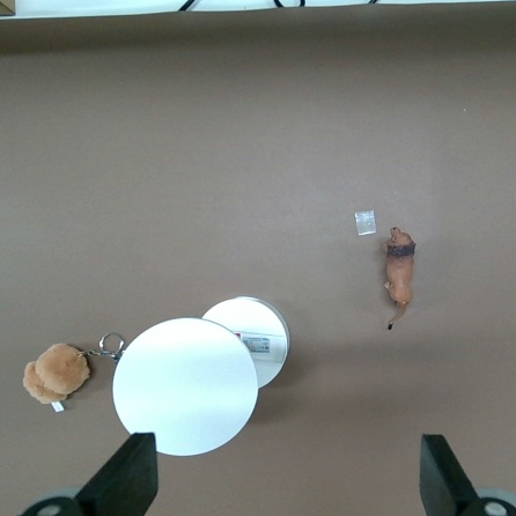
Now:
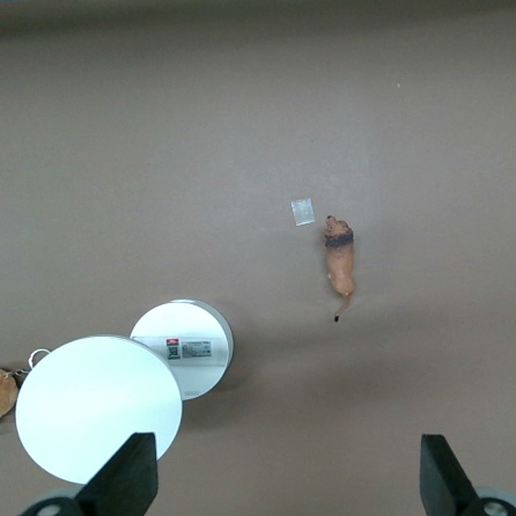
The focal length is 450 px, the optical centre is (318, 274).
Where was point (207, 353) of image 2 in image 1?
[266, 349]
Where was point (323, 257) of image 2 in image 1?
[382, 266]
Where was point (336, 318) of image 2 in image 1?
[389, 326]
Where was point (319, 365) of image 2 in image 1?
[370, 370]
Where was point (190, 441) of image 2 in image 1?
[244, 434]
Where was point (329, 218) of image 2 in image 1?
[394, 229]
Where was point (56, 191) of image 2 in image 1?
[139, 188]
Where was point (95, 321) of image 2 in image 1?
[163, 310]
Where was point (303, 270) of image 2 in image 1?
[362, 278]
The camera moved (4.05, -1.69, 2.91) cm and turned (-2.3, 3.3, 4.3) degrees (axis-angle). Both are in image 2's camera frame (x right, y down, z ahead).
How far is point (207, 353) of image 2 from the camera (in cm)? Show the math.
Same point in image 1: (266, 349)
Lens distortion: small
Corrected for the turn = (266, 349) rotated by (2.3, -3.3, -4.3) degrees = (245, 336)
Shift in x = 245 − 207 = 38 px
Pixels from centre = 245 − 318 = -73 px
Depth = (focal length × move right − pixels from centre × move ahead) / shift = (450 × 4.05 − (-73) × 2.91) / 38 = (1822.5 − (-212.43)) / 38 = 2034.93 / 38 = 53.6 cm
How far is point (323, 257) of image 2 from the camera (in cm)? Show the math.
Same point in image 1: (382, 266)
Lens distortion: small
Corrected for the turn = (382, 266) rotated by (2.3, -3.3, -4.3) degrees = (354, 244)
Shift in x = 354 − 323 = 31 px
Pixels from centre = 354 − 318 = 36 px
Depth = (focal length × move right − pixels from centre × move ahead) / shift = (450 × 4.05 − 36 × 2.91) / 31 = (1822.5 − 104.76) / 31 = 1717.74 / 31 = 55.4 cm
